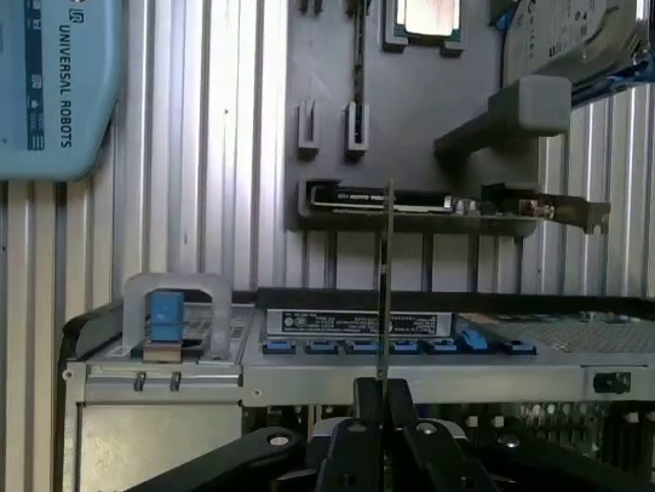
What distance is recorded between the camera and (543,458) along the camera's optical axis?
3.65 inches

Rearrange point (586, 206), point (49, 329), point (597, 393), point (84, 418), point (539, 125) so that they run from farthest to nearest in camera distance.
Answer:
point (49, 329) → point (586, 206) → point (539, 125) → point (597, 393) → point (84, 418)

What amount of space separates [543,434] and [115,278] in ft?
1.159

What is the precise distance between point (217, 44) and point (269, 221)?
141 millimetres

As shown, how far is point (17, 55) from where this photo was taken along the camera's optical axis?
1.040 ft

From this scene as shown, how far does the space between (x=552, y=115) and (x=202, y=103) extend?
0.814 feet

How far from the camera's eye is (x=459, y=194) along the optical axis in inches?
14.95

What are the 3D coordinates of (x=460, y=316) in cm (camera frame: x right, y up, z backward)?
(10.2, -5.4, -36.1)

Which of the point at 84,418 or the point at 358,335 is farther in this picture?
the point at 358,335

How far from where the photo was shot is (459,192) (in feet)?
1.246

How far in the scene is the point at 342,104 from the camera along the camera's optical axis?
14.48 inches

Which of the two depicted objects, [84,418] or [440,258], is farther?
[440,258]

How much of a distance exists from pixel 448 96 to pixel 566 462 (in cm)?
33.3

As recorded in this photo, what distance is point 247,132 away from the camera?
37.0 cm

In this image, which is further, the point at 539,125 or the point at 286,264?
the point at 286,264

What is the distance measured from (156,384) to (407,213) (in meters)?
0.178

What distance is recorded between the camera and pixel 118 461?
199mm

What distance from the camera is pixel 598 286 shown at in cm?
40.5

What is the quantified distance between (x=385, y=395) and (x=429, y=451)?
0.041 metres

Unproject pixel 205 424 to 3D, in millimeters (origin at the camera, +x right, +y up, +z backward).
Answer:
(-52, -76, -203)

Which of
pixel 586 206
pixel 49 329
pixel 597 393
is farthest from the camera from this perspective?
pixel 49 329

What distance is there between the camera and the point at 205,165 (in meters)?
0.366

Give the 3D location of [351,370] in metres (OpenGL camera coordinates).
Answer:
(0.011, -0.054, -0.206)
